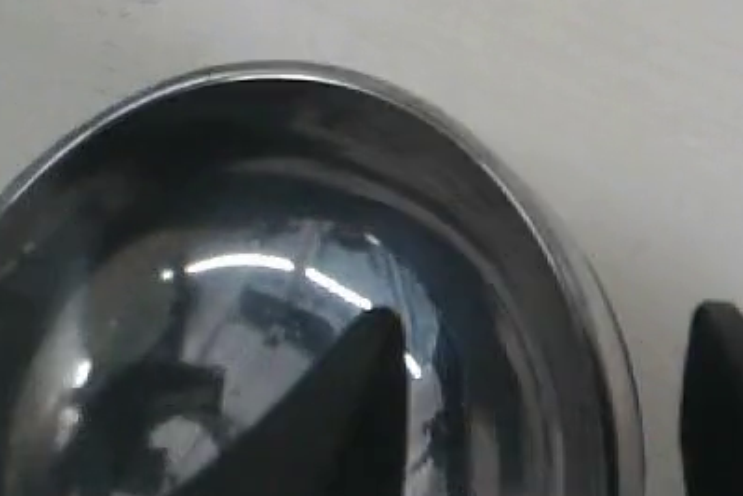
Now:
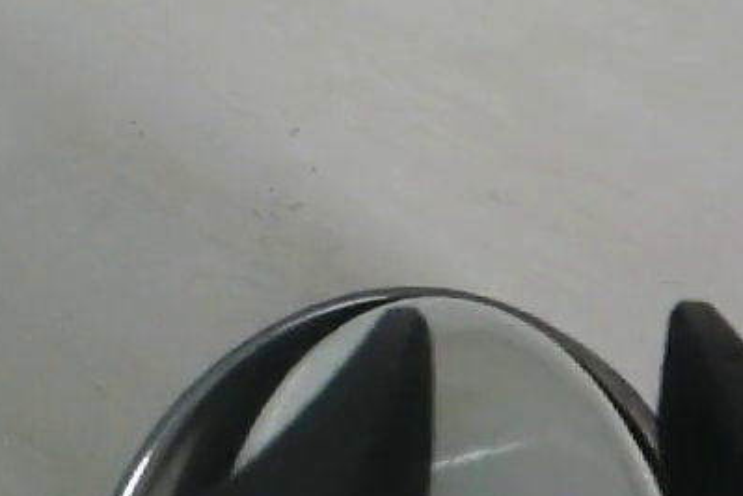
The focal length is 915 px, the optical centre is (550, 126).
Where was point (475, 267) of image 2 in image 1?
[376, 63]
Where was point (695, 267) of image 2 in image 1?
[630, 51]
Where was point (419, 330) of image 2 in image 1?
on the gripper
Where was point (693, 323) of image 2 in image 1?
on the gripper
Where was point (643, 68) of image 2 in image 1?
out of view
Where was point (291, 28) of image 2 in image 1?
out of view
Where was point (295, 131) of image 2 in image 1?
out of view
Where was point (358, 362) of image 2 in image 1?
on the gripper
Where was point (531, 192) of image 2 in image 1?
out of view
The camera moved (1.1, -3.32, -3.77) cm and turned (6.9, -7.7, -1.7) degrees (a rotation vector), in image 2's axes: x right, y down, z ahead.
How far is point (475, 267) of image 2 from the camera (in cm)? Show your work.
Same point in image 1: (376, 63)
Lens distortion: small
Corrected for the turn = (376, 63) rotated by (-6.9, 7.7, 1.7) degrees = (502, 170)
Disparity in y = 170 - 267 = -97 px
Pixels from centre = 170 - 126 = 44 px
Depth = (focal length × move down - pixels from centre × move ahead) / disparity = (915 × (-3.32) - 44 × (-3.77)) / (-97) = (-3037.8 - (-165.88)) / (-97) = -2871.92 / (-97) = 29.6 cm
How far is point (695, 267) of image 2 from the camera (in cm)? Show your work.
Same point in image 1: (630, 51)
Lens distortion: small
Corrected for the turn = (630, 51) rotated by (-6.9, 7.7, 1.7) degrees = (757, 165)
Disparity in y = 165 - 267 = -102 px
Pixels from centre = 165 - 126 = 39 px
Depth = (focal length × move down - pixels from centre × move ahead) / disparity = (915 × (-3.32) - 39 × (-3.77)) / (-102) = (-3037.8 - (-147.03)) / (-102) = -2890.77 / (-102) = 28.3 cm
